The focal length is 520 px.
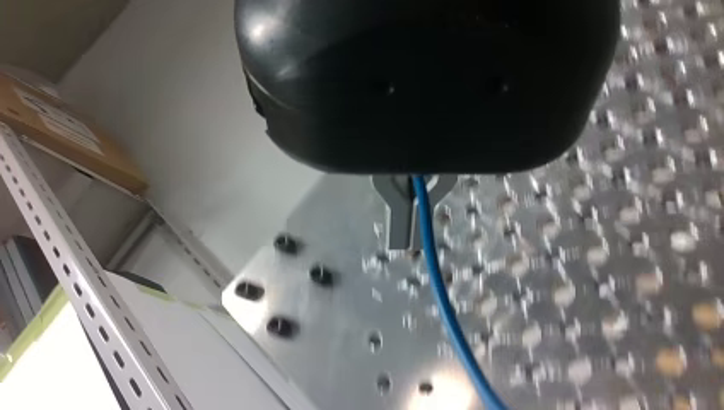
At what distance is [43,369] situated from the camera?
661mm

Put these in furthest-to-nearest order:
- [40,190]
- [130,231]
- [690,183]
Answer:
1. [130,231]
2. [40,190]
3. [690,183]

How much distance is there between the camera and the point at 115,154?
1450 mm

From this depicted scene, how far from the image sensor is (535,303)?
0.194 meters

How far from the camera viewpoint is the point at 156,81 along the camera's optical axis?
171.4cm

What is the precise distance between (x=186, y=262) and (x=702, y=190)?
124.4 cm

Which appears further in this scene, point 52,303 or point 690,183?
point 52,303

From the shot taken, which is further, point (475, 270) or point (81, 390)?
point (81, 390)

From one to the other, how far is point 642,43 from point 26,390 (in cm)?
76.3

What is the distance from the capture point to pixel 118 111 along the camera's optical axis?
1.742m

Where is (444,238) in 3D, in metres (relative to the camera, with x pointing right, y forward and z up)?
(0.033, 0.222, -0.007)

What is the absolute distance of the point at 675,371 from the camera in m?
0.166

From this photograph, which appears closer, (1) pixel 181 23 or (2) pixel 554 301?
(2) pixel 554 301

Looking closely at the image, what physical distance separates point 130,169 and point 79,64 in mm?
937

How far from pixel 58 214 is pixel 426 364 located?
0.822 metres

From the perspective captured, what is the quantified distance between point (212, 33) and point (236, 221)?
749mm

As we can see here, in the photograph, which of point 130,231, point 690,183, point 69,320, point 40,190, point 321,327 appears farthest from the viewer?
point 130,231

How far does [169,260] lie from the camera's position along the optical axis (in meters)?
1.318

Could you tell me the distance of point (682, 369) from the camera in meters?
0.165

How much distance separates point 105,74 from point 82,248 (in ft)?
4.512

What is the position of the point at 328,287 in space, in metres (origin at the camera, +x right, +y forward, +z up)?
(-0.018, 0.238, -0.031)

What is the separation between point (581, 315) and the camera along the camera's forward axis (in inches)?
7.30

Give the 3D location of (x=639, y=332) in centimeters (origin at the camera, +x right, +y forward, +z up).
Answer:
(9.1, 17.5, -3.7)
